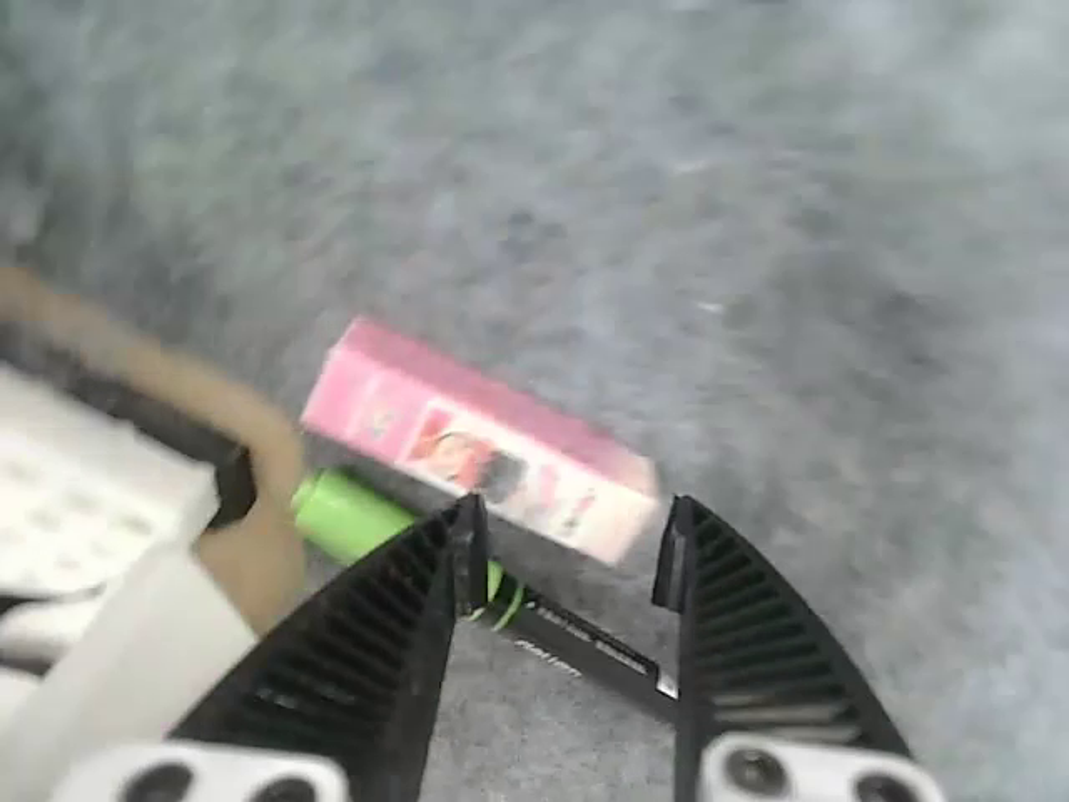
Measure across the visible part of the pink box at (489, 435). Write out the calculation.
Real span ≈ 2.0 cm
Endpoints: (464, 491), (511, 389)
Span in the image = sqrt((511 - 464)^2 + (491 - 389)^2) = 112 px
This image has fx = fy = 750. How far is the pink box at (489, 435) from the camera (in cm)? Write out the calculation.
Distance = focal length * real span / span in the image = 750 * 2.0 / 112 = 13.4 cm
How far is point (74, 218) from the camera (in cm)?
12.5
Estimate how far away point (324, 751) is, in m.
0.079
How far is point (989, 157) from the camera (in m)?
0.117
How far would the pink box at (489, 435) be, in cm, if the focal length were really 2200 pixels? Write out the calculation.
Distance = focal length * real span / span in the image = 2200 * 2.0 / 112 = 39.3 cm
